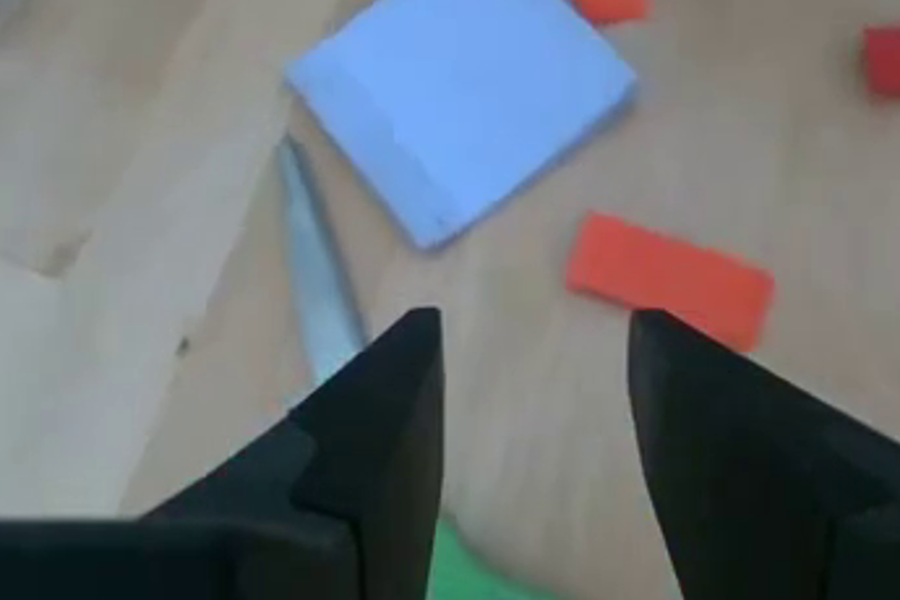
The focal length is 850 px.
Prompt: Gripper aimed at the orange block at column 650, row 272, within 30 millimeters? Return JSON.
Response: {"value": false}

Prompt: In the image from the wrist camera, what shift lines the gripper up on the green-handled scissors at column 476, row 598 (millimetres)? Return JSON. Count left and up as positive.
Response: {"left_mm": 7, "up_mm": -95}

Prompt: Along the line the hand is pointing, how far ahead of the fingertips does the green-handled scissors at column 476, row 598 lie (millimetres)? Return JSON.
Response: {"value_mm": 53}

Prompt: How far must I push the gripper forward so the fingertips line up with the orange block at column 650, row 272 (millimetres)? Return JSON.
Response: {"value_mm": 99}

